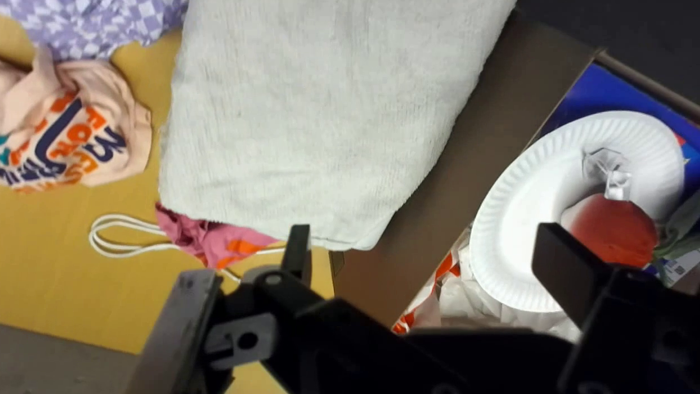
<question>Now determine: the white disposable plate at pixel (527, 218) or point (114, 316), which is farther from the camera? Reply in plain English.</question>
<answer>Point (114, 316) is more distant.</answer>
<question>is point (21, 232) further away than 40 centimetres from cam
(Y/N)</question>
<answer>Y</answer>
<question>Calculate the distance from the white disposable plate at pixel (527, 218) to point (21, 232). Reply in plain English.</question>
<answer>Around 70.9 centimetres.</answer>
